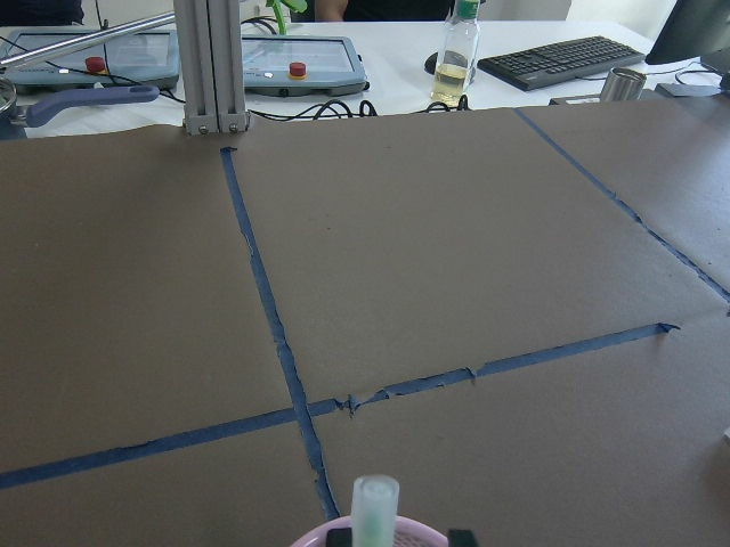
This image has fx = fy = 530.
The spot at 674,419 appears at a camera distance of 37.1 centimeters.
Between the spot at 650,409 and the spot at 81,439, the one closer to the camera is the spot at 81,439.
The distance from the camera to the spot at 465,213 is 53.9 centimeters.
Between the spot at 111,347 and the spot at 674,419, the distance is 39.9 centimeters.
